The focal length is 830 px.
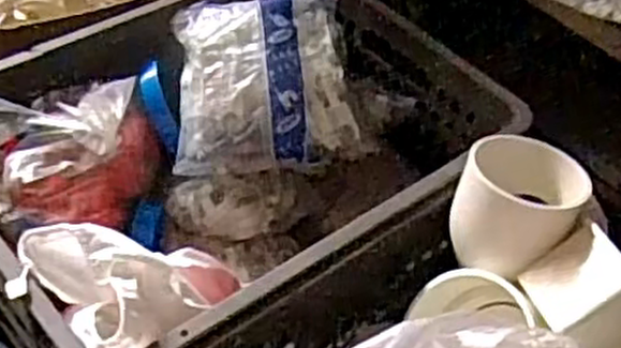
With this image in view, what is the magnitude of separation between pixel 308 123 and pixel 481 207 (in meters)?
0.196

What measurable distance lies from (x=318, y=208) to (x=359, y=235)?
194mm

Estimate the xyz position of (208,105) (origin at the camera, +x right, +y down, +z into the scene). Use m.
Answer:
(-0.101, -0.068, 0.822)

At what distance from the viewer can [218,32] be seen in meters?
0.837

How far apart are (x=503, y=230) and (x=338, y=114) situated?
0.207 meters

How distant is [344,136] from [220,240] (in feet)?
0.537

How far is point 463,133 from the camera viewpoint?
85.7cm

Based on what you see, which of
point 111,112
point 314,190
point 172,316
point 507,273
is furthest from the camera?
point 314,190

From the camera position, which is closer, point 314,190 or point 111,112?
point 111,112

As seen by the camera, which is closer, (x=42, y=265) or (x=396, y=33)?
(x=42, y=265)

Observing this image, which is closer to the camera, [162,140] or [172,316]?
[172,316]

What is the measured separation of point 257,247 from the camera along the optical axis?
0.847m

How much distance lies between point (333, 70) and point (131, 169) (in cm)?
22.3

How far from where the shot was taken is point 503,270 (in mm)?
681

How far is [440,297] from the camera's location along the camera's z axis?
0.688 m

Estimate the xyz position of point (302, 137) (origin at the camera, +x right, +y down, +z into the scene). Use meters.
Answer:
(-0.007, -0.035, 0.800)

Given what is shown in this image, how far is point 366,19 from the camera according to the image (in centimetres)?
92.8

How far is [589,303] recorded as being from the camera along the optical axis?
2.041 feet

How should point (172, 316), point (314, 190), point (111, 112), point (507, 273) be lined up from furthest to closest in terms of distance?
point (314, 190), point (111, 112), point (507, 273), point (172, 316)

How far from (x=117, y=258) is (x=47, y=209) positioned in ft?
0.580

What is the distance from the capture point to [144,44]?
0.858 meters

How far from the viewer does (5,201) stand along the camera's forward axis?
29.19 inches

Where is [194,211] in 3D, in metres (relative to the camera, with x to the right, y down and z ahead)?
(-0.116, 0.037, 0.826)
